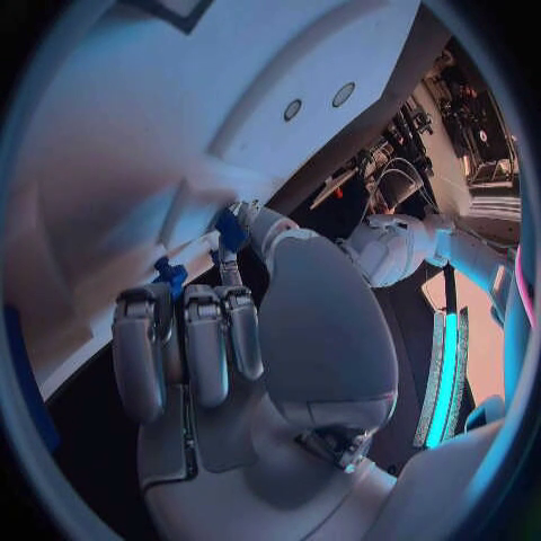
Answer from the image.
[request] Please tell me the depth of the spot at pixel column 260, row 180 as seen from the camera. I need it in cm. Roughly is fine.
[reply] 13 centimeters
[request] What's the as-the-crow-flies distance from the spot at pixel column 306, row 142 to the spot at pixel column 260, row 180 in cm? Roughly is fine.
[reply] 5 centimeters
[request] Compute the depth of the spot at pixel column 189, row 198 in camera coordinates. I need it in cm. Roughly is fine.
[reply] 8 centimeters
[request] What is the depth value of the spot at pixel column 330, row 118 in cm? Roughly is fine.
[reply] 10 centimeters
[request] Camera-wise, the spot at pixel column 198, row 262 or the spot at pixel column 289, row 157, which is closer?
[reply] the spot at pixel column 289, row 157
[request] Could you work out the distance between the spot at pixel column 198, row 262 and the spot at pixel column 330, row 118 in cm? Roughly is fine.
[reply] 22 centimeters
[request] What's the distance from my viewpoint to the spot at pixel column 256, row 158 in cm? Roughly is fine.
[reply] 9 centimeters
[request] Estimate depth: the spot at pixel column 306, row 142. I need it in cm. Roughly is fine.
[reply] 12 centimeters
